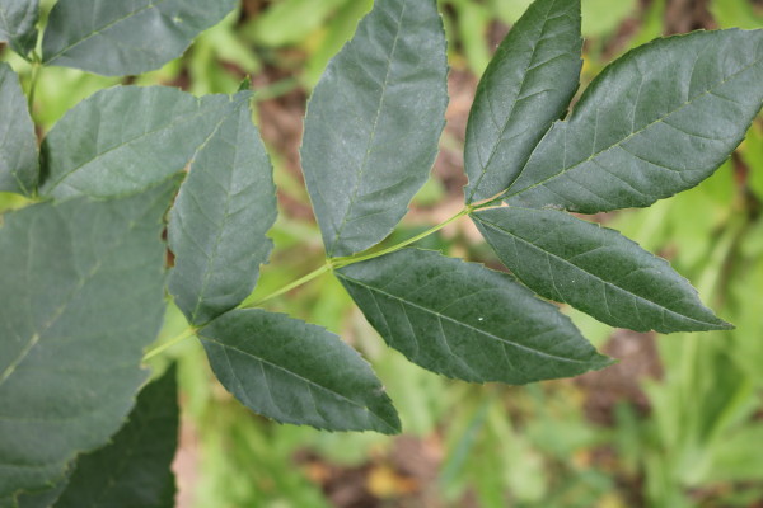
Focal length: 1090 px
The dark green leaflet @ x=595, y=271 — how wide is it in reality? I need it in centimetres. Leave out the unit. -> 2.2
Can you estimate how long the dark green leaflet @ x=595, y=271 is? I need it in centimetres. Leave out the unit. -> 7.2
